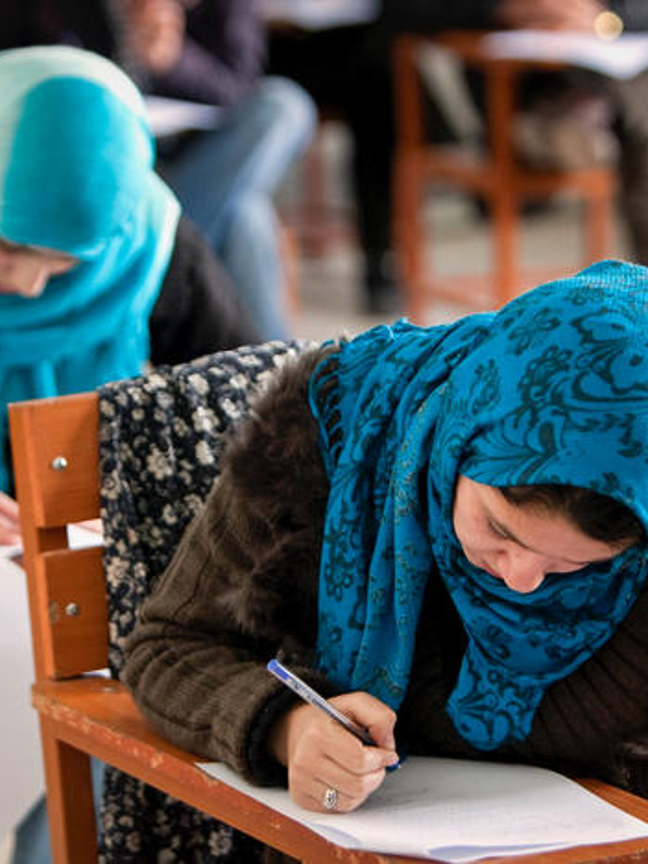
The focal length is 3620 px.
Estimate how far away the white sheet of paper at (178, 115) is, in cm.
776.1
